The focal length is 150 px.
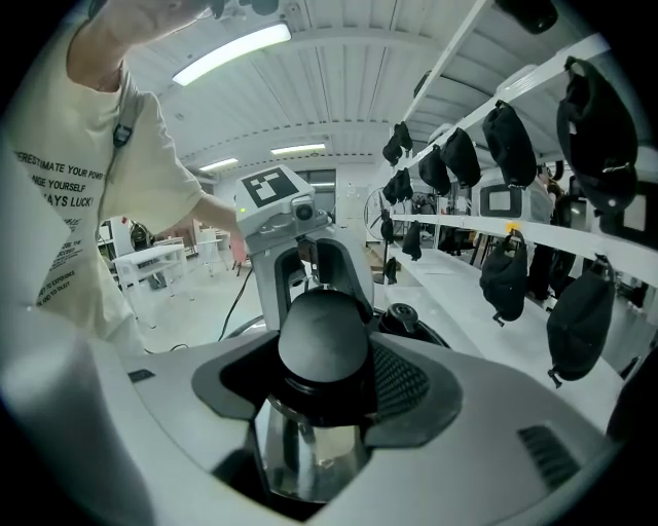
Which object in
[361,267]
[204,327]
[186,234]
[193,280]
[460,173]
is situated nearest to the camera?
[361,267]

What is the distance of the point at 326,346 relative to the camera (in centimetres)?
8.1

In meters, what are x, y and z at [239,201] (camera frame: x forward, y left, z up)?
(0.150, 0.094, 0.062)

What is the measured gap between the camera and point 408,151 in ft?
3.42

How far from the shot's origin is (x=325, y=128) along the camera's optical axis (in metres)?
2.56

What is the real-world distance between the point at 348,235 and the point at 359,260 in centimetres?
3.5

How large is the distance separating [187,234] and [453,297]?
19.726 ft

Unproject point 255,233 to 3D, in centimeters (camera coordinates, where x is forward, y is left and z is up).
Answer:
(16.5, 7.9, 2.8)

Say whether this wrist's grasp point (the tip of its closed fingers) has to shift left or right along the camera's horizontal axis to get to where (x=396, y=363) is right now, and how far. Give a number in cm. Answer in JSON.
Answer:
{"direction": "right", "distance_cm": 4.1}

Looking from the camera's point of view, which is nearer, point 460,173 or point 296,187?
point 296,187

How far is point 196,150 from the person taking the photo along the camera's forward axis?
2710 millimetres

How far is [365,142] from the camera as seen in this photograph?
3249 millimetres

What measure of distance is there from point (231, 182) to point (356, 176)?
3.99 metres

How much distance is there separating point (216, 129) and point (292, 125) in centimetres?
154.9

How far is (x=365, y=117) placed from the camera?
223.6 centimetres

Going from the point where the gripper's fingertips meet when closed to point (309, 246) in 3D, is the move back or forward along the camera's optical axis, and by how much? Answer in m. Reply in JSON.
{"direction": "forward", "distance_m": 0.076}

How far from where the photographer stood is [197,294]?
6.502 feet

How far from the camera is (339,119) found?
236.0 cm

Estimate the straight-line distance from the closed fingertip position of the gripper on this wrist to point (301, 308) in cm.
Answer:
2.0

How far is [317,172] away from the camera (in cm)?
441.4

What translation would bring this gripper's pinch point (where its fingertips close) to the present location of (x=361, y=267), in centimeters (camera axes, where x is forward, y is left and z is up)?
(3.8, -4.1, 4.5)

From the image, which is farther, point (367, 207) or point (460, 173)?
point (367, 207)

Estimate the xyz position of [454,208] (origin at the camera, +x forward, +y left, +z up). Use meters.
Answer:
(4.119, -4.244, 1.672)

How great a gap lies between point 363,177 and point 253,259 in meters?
4.83

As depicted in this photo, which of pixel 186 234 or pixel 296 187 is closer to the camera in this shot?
pixel 296 187

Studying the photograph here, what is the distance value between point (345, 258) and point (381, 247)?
163.93 inches

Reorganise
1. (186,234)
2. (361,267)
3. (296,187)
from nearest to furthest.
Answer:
(361,267), (296,187), (186,234)
